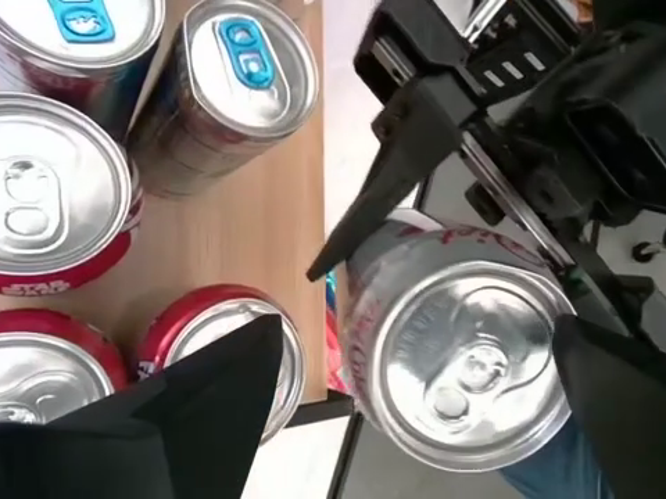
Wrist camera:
To line the gripper up with the red can located at 24,365, it should move 0.112 m to the left and 0.020 m down.
Distance from the fingertips to the silver Diet Coke can located at 461,302: 0.013 m.
The remaining forward travel before the fingers are even with the red can located at 24,365 is 0.014 m.
